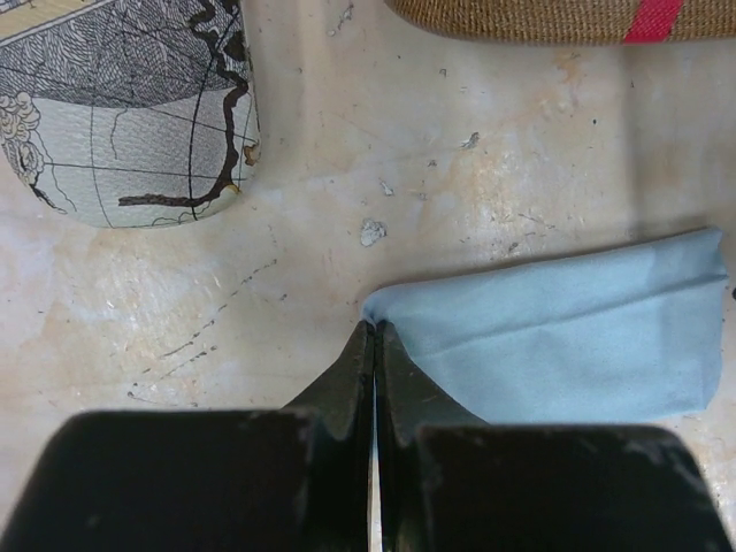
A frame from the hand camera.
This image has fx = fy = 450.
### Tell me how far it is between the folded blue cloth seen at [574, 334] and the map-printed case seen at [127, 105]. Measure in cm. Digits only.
15.1

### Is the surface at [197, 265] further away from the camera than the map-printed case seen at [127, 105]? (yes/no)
yes

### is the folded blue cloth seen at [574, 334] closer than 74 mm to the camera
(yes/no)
no

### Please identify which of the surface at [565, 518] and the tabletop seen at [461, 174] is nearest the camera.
surface at [565, 518]

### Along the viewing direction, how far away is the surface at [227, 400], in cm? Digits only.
15.3

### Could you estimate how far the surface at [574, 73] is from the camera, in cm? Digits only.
14.3

